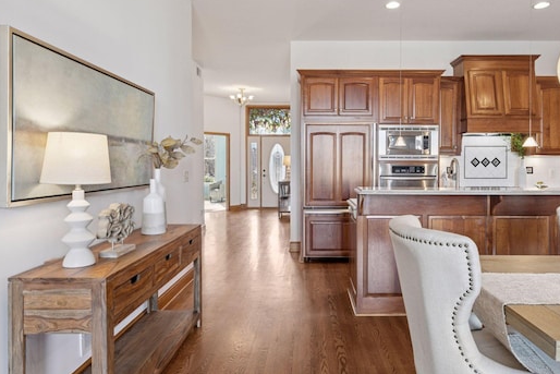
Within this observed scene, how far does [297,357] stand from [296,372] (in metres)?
0.17

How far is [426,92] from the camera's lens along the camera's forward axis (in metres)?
4.52

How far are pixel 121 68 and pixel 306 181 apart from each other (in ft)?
8.82

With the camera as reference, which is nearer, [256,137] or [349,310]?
[349,310]

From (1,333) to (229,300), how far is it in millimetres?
2027

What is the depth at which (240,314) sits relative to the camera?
10.2 feet

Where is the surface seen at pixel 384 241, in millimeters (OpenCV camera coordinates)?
(858, 446, 2987)

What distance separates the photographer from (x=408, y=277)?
4.04ft

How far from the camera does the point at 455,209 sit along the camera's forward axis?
2960 mm

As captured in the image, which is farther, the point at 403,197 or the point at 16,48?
the point at 403,197

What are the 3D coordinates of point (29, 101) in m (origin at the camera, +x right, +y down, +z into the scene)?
(-1.08, -0.37, 1.65)

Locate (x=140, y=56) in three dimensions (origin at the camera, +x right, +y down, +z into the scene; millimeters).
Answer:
(-1043, -982, 2780)

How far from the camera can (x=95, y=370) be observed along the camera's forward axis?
5.05 feet

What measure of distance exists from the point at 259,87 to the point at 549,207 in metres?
6.24

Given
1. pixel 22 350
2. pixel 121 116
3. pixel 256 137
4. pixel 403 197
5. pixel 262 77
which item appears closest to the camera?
pixel 22 350

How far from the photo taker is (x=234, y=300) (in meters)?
3.44

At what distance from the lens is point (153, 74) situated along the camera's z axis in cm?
302

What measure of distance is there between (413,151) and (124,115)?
3.42 metres

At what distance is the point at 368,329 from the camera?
110 inches

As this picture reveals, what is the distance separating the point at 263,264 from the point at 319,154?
1.55 m

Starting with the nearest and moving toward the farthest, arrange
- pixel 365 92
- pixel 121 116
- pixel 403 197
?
pixel 121 116
pixel 403 197
pixel 365 92

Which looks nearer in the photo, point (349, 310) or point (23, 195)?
point (23, 195)

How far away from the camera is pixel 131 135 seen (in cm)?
259
